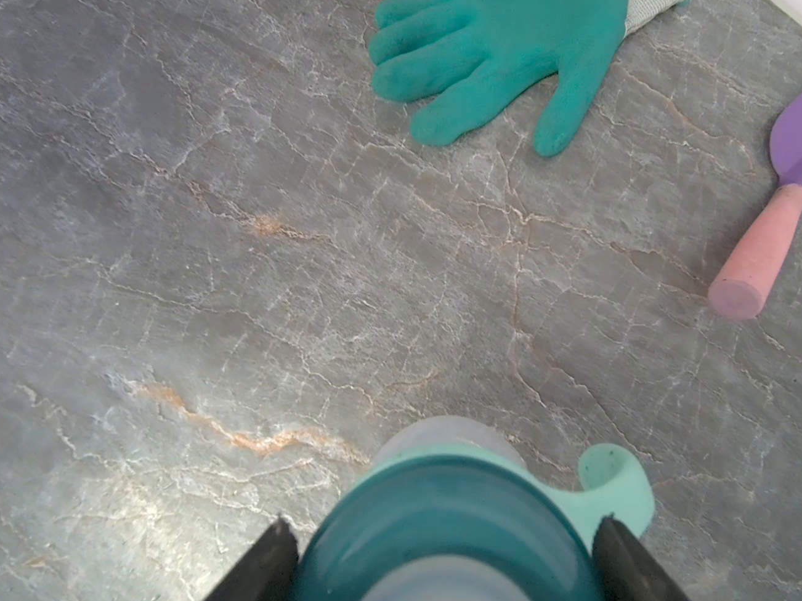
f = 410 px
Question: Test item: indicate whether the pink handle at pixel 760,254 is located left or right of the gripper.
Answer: right

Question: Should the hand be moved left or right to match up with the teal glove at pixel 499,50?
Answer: right

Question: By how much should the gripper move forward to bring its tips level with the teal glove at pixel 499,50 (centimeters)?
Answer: 23.3

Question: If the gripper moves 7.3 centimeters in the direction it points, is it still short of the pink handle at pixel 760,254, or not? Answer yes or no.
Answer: Yes.

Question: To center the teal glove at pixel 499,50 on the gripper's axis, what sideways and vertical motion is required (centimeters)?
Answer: 3.4 to the right and 10.9 up

